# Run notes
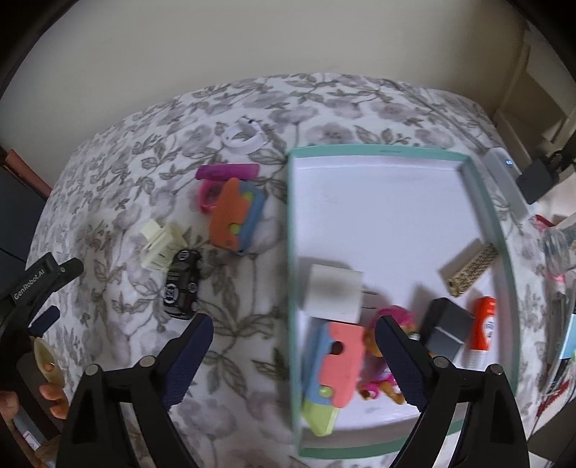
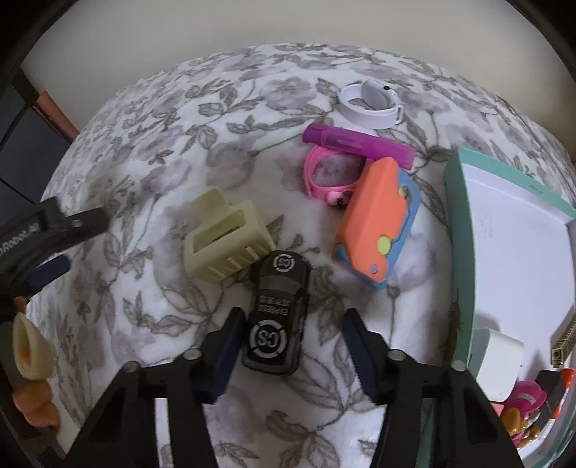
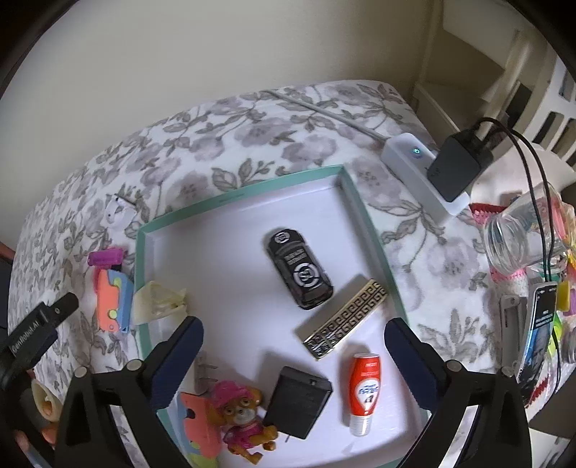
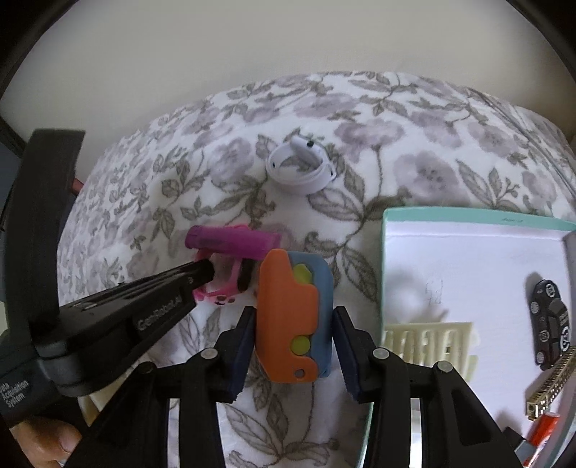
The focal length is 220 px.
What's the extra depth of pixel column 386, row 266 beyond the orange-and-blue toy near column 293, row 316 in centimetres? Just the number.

4.1

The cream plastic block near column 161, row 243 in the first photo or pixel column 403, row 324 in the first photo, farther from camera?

cream plastic block near column 161, row 243 in the first photo

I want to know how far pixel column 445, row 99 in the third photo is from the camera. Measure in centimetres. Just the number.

28.2

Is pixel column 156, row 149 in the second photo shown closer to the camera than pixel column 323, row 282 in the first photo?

No.

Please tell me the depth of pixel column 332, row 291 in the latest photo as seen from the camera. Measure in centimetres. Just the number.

11.2

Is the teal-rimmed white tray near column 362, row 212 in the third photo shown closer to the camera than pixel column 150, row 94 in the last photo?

Yes.

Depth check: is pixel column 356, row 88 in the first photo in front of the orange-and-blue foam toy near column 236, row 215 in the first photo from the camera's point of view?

No.

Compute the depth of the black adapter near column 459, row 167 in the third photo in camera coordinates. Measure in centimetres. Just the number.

14.3

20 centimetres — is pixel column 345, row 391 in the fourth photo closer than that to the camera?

Yes.

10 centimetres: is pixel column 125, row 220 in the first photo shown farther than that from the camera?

Yes.

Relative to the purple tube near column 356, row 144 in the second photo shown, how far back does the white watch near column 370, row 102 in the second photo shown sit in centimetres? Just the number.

3.9

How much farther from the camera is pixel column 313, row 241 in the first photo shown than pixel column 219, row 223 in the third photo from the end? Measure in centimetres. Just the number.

7.9

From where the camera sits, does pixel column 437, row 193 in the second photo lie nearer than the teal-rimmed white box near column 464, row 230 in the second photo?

No.

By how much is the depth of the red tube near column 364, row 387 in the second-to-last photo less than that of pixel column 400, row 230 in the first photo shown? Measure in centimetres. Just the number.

5.9

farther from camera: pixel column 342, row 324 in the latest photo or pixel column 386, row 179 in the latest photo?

pixel column 386, row 179 in the latest photo

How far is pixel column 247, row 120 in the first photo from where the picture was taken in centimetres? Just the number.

24.4

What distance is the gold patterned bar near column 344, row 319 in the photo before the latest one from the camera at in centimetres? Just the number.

16.7

